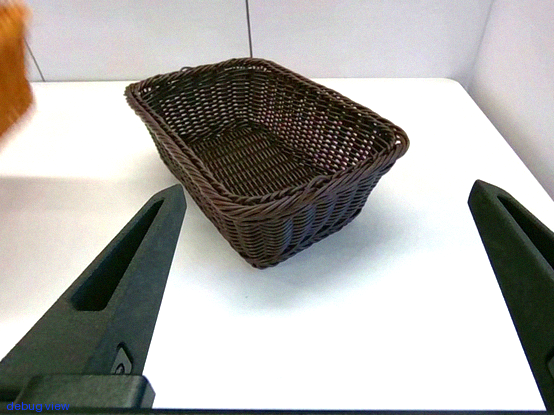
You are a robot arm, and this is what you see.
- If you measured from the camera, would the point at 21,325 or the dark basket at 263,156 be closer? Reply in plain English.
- Out of the point at 21,325 and the dark basket at 263,156, closest to the camera is the point at 21,325.
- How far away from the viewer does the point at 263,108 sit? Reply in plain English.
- Looking through the camera, the point at 263,108 is about 53.0 cm away.
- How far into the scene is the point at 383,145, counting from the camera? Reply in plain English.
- Measured from the camera, the point at 383,145 is 36.0 cm away.
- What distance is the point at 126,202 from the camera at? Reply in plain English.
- Along the camera's viewing axis, the point at 126,202 is 45.4 cm out.
